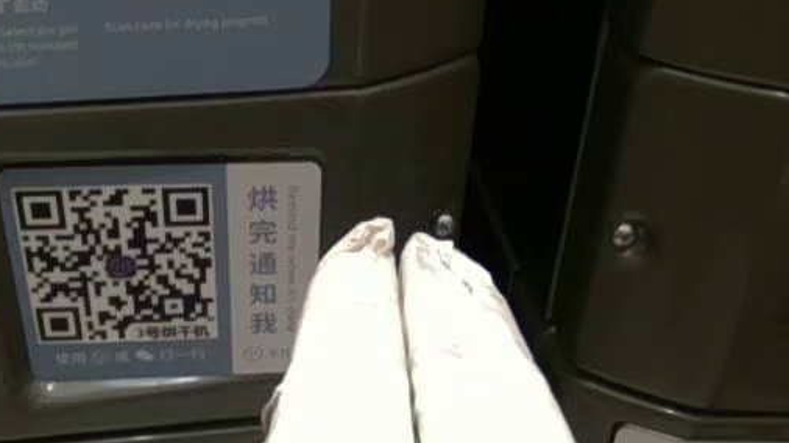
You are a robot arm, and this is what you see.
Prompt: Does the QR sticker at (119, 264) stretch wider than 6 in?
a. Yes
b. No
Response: b

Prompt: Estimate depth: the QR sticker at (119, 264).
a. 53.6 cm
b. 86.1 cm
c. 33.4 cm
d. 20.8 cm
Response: c

